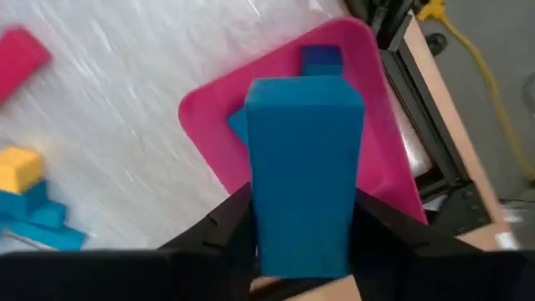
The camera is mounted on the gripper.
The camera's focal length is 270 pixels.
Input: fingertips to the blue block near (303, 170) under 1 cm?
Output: No
